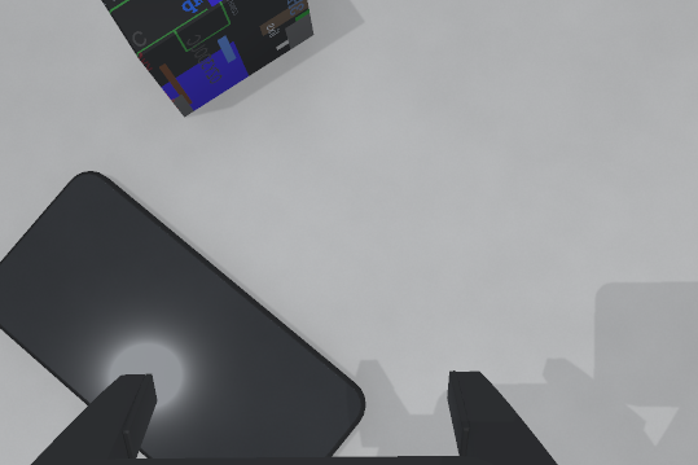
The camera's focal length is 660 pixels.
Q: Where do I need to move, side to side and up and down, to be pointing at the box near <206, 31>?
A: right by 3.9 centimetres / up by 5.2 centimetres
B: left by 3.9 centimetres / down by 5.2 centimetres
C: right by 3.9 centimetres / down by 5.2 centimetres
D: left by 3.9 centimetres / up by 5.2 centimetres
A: D
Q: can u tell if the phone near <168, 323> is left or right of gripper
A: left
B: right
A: A
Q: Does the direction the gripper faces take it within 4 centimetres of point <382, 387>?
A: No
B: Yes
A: A
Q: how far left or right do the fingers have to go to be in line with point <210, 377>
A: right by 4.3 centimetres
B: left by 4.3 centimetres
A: B
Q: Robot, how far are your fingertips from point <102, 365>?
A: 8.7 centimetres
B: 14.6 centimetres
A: B
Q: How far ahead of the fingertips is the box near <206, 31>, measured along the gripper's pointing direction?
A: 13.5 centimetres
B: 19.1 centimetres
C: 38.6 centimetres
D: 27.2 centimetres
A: A
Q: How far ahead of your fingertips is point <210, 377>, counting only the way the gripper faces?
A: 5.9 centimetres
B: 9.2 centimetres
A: B
